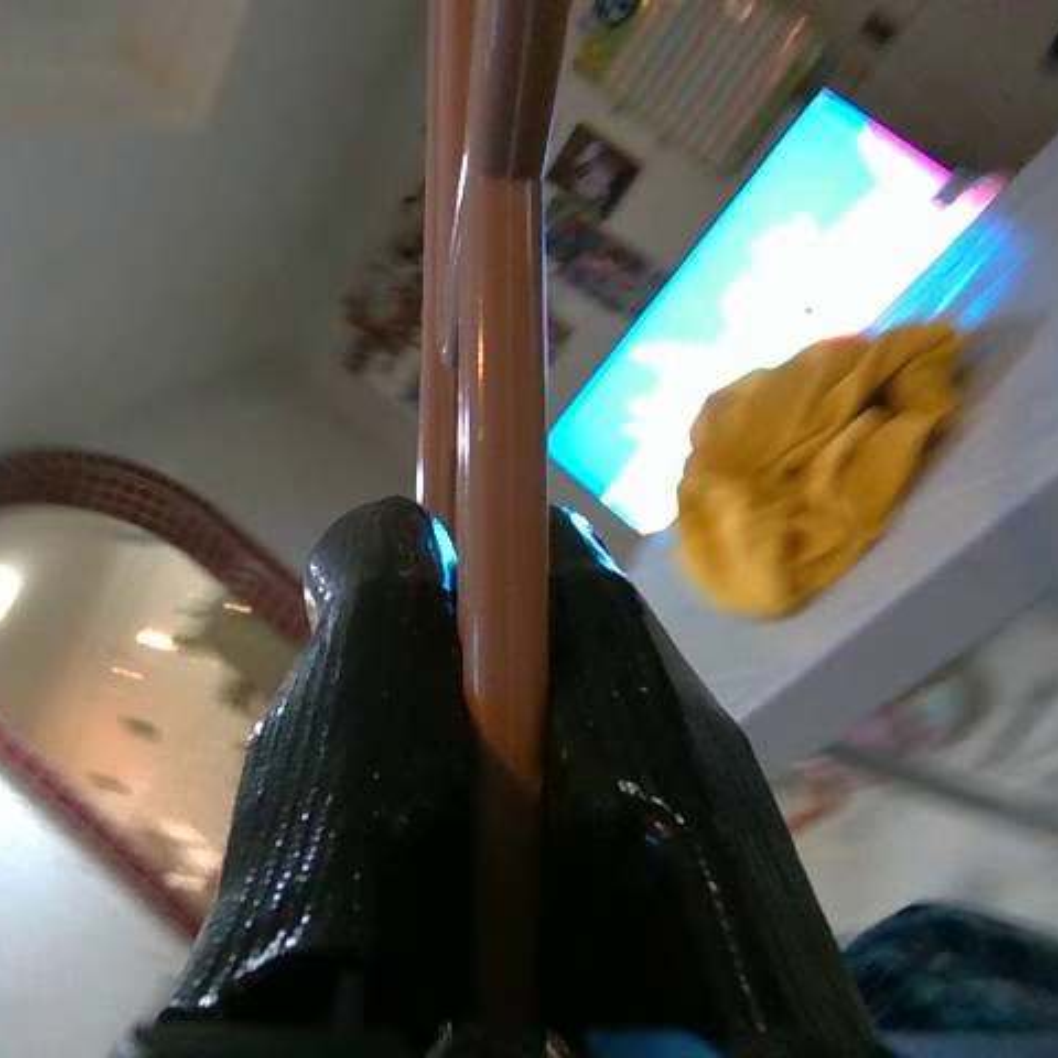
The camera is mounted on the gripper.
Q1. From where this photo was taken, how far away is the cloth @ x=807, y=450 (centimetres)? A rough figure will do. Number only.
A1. 55

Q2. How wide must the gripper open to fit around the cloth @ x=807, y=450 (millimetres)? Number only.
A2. 138

